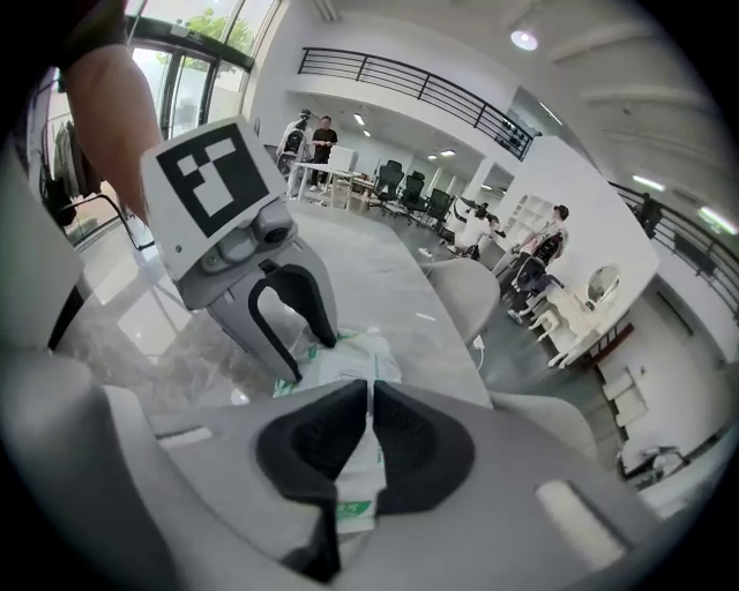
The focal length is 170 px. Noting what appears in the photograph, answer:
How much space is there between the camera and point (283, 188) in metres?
0.112

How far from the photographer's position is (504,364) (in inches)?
55.89

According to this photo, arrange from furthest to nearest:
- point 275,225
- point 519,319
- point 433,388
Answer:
point 519,319 > point 433,388 > point 275,225

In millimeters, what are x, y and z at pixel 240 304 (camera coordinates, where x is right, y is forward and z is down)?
(-98, 113, 8)

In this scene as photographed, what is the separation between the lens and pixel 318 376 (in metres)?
0.146

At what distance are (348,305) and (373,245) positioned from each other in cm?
26.6

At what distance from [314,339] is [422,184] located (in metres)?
4.515

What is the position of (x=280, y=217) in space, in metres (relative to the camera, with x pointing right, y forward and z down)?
(-0.066, 0.111, -0.055)

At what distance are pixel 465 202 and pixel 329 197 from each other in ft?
10.800

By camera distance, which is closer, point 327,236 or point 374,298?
point 374,298

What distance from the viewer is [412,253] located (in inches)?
101.78

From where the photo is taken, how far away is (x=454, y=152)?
393.6 centimetres

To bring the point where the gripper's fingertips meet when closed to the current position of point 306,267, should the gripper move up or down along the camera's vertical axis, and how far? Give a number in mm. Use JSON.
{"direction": "up", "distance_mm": 78}

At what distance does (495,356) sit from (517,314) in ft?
4.694

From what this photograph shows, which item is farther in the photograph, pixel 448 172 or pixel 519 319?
pixel 448 172

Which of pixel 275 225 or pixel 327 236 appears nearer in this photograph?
pixel 275 225

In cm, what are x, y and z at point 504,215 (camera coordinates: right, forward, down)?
(317.9, 335.8, -187.8)

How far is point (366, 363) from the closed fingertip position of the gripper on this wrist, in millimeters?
63

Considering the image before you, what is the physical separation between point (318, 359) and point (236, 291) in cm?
9.4

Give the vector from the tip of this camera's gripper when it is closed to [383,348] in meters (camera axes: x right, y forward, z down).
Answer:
(0.021, 0.083, 0.008)

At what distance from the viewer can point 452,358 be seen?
27.1cm

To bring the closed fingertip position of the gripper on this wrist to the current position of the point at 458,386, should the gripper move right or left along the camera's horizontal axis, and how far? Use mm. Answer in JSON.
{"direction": "right", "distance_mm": 142}

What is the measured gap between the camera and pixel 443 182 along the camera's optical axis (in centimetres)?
539.5

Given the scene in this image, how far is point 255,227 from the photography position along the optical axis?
0.354ft

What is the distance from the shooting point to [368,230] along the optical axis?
22.57 inches

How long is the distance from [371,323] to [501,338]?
84.91 inches

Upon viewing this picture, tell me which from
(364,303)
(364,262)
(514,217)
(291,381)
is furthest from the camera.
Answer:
(514,217)
